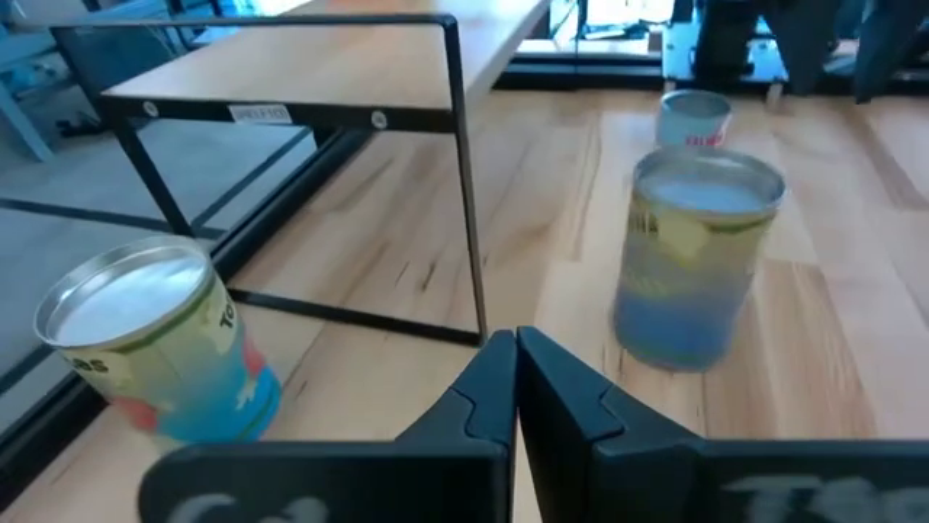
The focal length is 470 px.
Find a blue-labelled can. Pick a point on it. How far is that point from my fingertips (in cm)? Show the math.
Where the fingertips would meet: at (512, 349), depth ≈ 11.0 cm
Blue-labelled can: at (707, 191), depth ≈ 21.6 cm
Ahead = object depth - fingertip depth = 21.6 - 11.0 = 10.6 cm
Right of the fingertips ≈ 10.0 cm
Down from the fingertips ≈ -5.4 cm
Total distance = sqrt(ahead^2 + right^2 + down^2) = sqrt(10.6^2 + 10.0^2 + (-5.4)^2) = 15.5 cm
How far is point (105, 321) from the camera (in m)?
0.185
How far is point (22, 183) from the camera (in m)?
2.387
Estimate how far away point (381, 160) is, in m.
0.468
